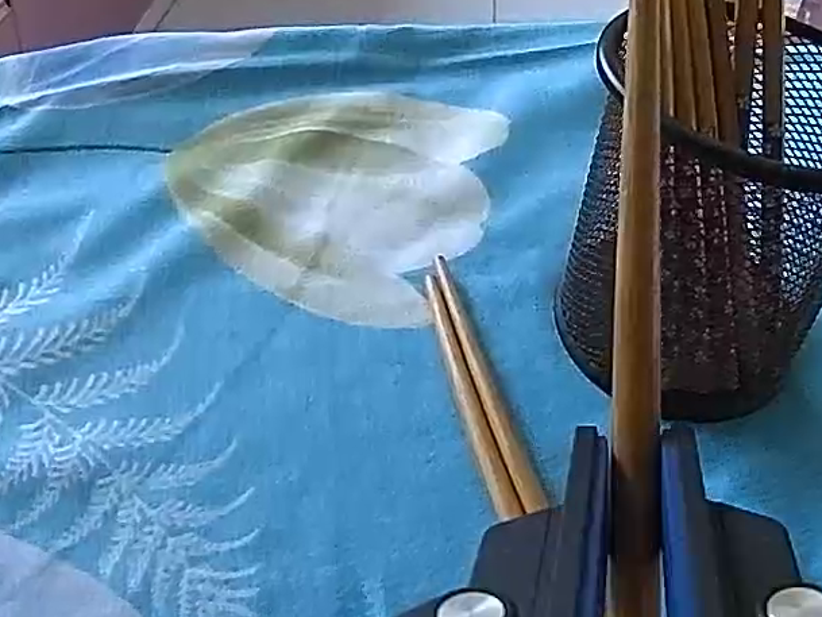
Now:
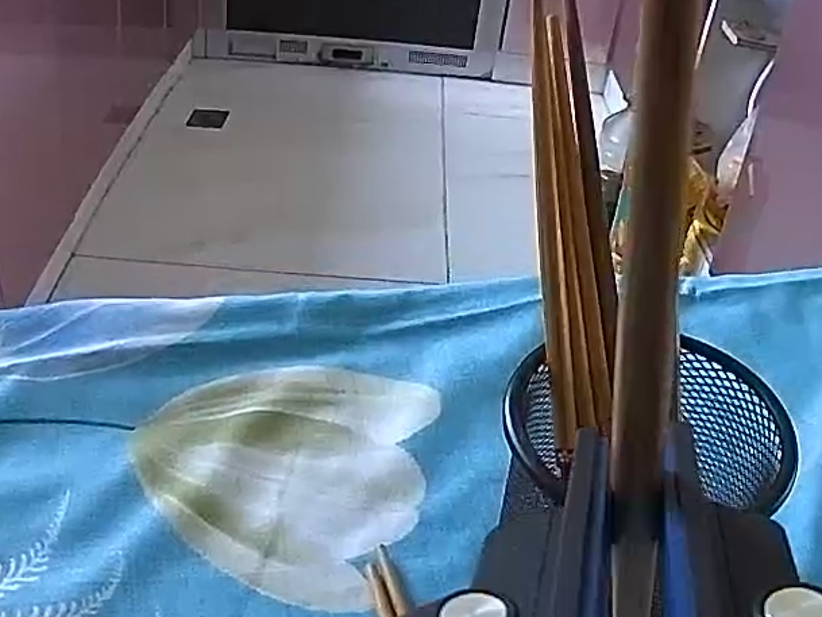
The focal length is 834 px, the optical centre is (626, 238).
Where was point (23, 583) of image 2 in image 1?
[31, 306]
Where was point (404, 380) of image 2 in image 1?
[469, 106]
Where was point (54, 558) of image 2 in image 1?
[68, 279]
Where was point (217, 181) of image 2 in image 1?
[263, 24]
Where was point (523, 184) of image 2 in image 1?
hidden
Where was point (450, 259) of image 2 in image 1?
hidden
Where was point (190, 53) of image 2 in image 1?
out of view
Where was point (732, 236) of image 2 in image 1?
hidden
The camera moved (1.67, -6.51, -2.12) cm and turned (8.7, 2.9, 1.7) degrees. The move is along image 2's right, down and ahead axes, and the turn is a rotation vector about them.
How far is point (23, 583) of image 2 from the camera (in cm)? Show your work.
In image 1: (31, 306)
Lens distortion: too large to triangulate
Estimated depth: about 22.1 cm
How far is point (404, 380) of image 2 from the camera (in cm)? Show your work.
In image 1: (469, 106)
Lens distortion: too large to triangulate
Estimated depth: about 36.5 cm
